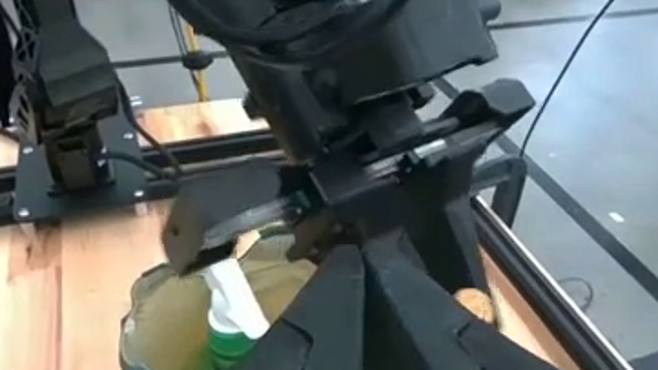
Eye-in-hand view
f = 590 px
Operator: Need depth of the green spray bottle at (226, 332) from the camera. Give it in metres.
Robot: 0.32 meters
Operator: distance from camera to point (653, 48) in metres?
Robot: 3.16 meters
Operator: Which one is closer up, point (567, 141) or point (646, 41)?
Robot: point (567, 141)
Operator: Distance of point (555, 214) from the lens in metres?
Robot: 2.01 meters
Operator: The green spray bottle at (226, 332) from point (555, 214), distance in metres?
Robot: 1.88 meters
Operator: the depth at point (44, 345) in metres?
Robot: 0.46 meters
Operator: Which would the camera see as farther away: point (241, 312) or point (414, 126)?
Robot: point (241, 312)
